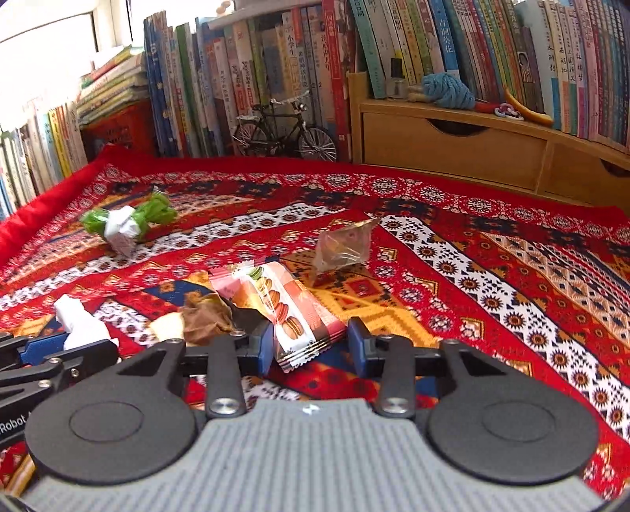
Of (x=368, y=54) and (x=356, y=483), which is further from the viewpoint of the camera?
(x=368, y=54)

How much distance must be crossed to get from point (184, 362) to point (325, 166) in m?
0.307

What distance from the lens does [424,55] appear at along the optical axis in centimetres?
29.5

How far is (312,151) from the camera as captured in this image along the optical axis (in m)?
0.366

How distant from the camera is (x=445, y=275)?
19.8 cm

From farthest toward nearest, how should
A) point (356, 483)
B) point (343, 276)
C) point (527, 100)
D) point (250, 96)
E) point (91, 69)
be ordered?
point (91, 69) → point (250, 96) → point (527, 100) → point (343, 276) → point (356, 483)

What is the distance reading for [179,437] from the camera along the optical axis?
43 mm

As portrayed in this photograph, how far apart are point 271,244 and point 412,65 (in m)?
0.288

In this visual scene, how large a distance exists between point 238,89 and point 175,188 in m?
0.176

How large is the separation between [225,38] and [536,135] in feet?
1.444

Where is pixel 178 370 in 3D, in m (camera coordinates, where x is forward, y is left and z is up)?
(0.073, 0.038, -0.034)

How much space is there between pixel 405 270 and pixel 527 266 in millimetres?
106

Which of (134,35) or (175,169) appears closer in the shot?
(175,169)

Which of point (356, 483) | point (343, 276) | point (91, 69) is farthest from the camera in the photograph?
point (91, 69)

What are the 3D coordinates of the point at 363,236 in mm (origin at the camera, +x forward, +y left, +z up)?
(211, -37, 10)

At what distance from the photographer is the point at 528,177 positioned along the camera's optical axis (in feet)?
0.899

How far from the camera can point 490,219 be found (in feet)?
0.805

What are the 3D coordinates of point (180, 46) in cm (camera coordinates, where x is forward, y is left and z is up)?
(34.7, 20.8, 32.4)

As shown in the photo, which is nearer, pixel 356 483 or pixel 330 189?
pixel 356 483

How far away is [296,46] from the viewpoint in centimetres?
32.5

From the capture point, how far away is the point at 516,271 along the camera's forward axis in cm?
18.6

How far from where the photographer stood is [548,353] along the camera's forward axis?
0.422 feet

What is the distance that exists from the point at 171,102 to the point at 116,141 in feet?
0.555
